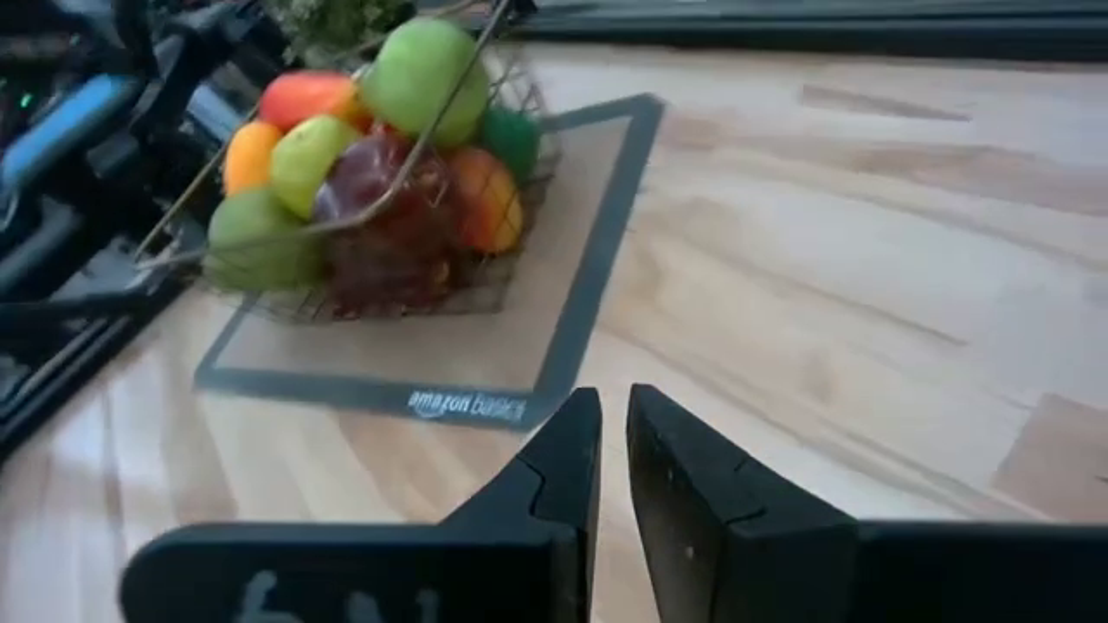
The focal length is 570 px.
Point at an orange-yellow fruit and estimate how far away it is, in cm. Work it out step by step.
Location: (482, 180)
Edges: (479, 148), (496, 252)
Size in the image = √((496 - 479)² + (252 - 148)²) = 105 px
Actual size ≈ 6.9 cm
Distance from the camera = focal length × actual size / size in the image = 570 × 6.9 / 105 = 37.5 cm
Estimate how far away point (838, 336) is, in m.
0.258
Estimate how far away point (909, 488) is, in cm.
20.8
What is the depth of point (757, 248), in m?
0.311
